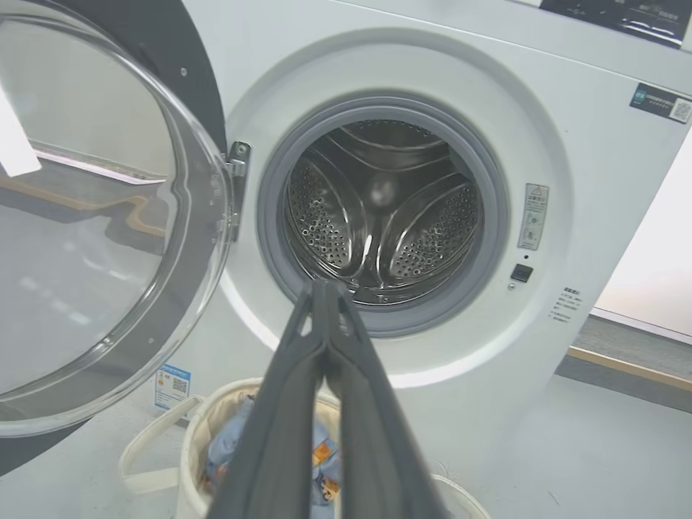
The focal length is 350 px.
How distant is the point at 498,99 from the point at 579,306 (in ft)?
0.904

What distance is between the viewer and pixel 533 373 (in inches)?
19.52

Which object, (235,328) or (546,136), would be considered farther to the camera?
(235,328)

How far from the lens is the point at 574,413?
103.7 cm

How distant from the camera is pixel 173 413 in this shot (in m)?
0.504

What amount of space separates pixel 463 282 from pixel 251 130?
34.3 centimetres

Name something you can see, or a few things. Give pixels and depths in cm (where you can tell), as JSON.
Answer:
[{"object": "blue bear-print clothes", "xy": [223, 450]}, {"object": "cream basket", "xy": [198, 432], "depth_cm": 44.3}, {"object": "washing machine door", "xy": [33, 231]}]

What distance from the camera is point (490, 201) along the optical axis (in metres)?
0.439

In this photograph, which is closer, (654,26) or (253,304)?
(654,26)

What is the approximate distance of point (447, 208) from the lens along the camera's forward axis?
79.1cm

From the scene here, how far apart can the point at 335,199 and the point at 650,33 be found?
1.915 feet

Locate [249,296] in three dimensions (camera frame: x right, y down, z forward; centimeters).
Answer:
(-14.8, 5.7, 53.3)

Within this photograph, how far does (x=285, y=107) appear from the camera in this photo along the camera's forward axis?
434 mm

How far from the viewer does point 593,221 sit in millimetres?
420

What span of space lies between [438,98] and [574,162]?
16.9cm

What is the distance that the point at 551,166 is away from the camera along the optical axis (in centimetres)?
42.0

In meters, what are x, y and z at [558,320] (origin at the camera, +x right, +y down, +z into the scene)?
(0.272, 0.079, 0.465)

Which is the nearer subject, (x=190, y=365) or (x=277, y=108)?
(x=277, y=108)
